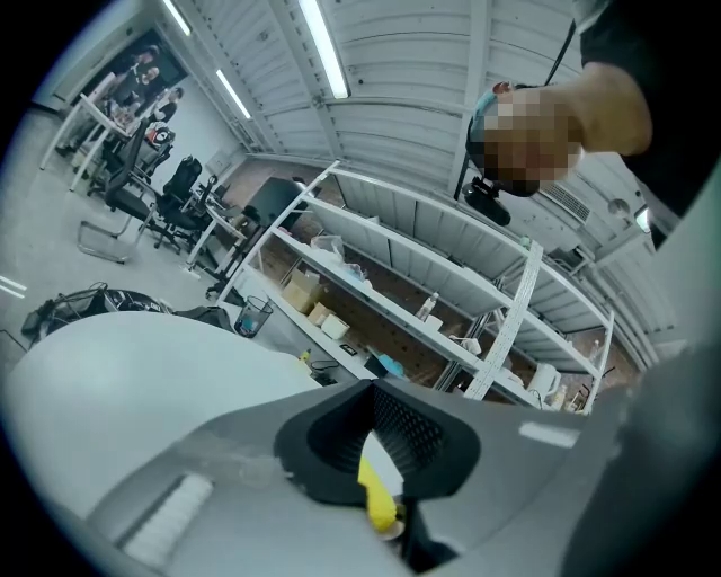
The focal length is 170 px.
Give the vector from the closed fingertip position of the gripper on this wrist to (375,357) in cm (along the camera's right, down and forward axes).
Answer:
(5.9, 34.5, 87.5)

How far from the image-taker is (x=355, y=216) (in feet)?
3.912

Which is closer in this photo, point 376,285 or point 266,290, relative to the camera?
point 266,290

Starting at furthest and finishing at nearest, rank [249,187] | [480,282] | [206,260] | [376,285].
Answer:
[249,187], [206,260], [376,285], [480,282]

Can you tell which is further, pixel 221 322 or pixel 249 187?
pixel 249 187

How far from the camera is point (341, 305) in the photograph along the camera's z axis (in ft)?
5.409

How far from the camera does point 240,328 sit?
107.3 centimetres

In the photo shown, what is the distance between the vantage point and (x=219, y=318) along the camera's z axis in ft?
3.571

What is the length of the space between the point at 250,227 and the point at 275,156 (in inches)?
77.79

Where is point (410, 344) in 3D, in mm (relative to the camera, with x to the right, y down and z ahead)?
(410, 469, 1455)

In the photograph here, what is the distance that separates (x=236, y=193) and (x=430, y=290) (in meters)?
4.019

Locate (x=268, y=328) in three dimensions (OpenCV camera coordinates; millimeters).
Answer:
(-895, 343, 1447)

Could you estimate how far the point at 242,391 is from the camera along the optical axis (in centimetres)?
21.0

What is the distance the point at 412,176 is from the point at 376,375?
7.986 feet

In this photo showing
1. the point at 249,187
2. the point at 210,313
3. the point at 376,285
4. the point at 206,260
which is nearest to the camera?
the point at 210,313

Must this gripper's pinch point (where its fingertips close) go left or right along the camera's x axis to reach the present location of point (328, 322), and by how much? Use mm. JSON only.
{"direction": "left", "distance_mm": 244}

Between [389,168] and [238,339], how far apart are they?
106.76 inches

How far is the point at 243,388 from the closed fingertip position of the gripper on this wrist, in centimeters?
25.0

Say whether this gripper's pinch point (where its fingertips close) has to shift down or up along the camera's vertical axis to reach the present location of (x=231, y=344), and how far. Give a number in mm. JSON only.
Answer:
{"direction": "down", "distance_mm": 50}

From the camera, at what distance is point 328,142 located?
200.3 cm

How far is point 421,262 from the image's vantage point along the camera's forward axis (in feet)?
3.891

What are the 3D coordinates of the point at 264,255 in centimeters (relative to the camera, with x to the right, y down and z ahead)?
(-132.4, -48.4, 202.7)

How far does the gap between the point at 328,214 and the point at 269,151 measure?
11.405ft

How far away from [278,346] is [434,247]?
170.6 cm

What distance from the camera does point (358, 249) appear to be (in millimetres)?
1733

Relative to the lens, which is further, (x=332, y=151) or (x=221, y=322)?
(x=332, y=151)

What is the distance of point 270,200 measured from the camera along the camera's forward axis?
178.5 centimetres
